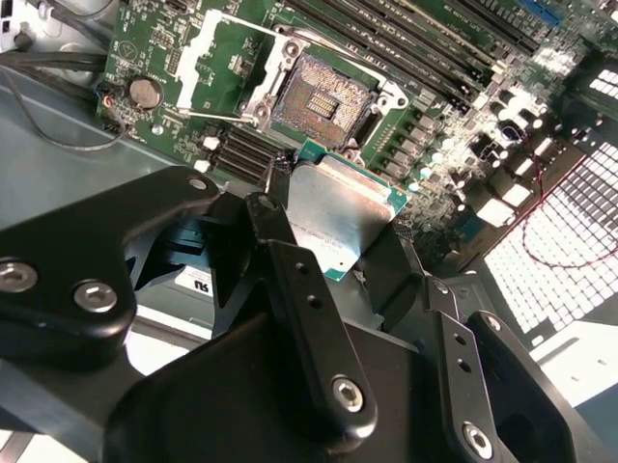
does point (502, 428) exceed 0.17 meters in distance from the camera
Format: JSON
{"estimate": false}
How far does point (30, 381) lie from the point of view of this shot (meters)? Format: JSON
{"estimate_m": 0.055}
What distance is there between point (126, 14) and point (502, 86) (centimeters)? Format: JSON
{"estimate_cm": 25.1}
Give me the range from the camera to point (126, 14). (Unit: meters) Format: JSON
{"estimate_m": 0.239}
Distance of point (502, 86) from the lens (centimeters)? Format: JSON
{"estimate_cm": 25.7}
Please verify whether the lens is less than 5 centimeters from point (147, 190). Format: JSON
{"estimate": false}
